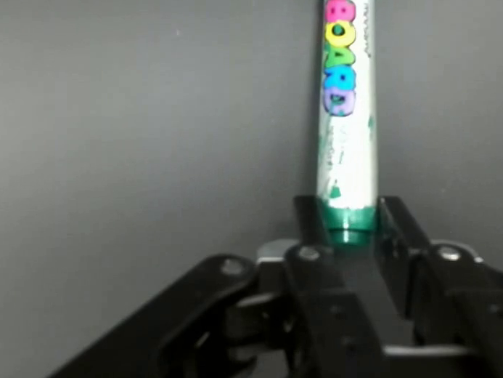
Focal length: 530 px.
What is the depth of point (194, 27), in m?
0.195
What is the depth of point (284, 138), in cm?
19.2
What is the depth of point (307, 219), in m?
0.151
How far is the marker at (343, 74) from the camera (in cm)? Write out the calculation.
Real span ≈ 1.7 cm
Opposite edges: (321, 74), (374, 74)
Apparent span = 374 - 321 = 53 px
Depth = focal length × real span / apparent span = 530 × 1.7 / 53 = 17.0 cm
